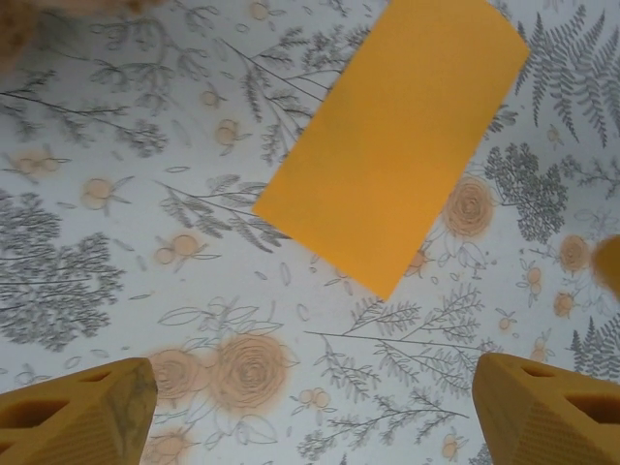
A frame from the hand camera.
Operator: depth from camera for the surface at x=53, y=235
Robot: 17.6 centimeters.
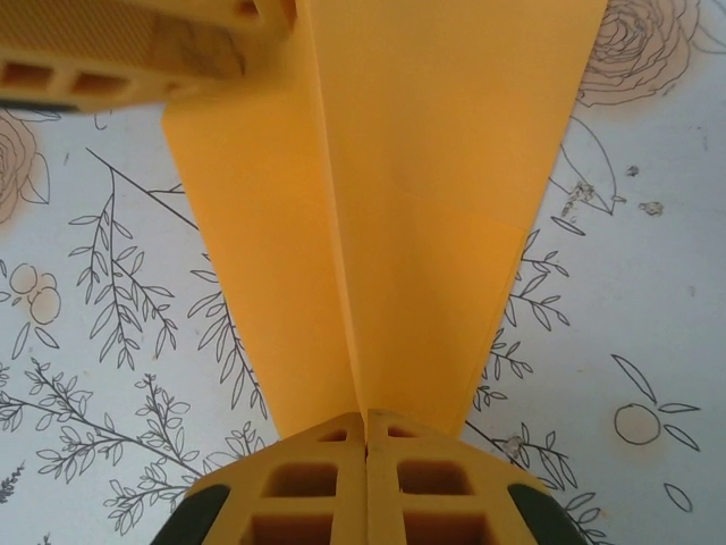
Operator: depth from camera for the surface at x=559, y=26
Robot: 10.4 centimeters.
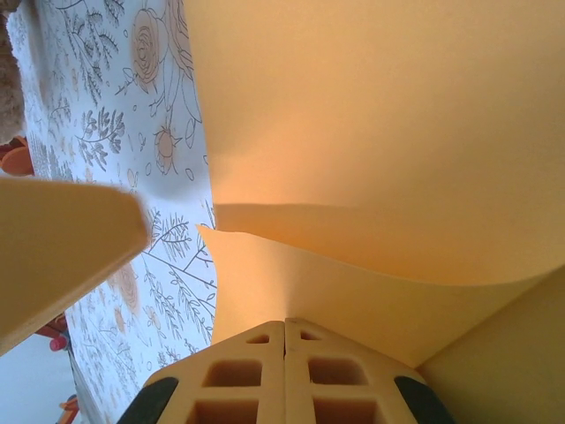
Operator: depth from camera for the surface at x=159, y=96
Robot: 13.2 centimeters.
